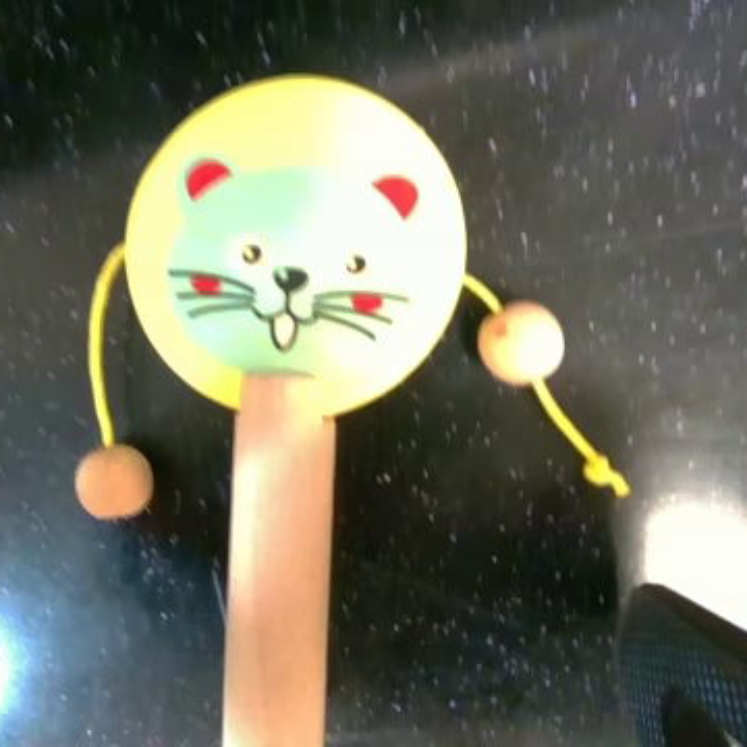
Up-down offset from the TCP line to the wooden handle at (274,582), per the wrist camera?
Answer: Up by 0.4 centimeters
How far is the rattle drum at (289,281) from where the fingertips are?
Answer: Approx. 4.5 centimeters
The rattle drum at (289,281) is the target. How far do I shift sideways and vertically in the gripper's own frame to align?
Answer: Left by 0.3 centimeters, up by 4.1 centimeters
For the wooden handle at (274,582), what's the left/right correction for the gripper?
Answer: Left by 0.4 centimeters
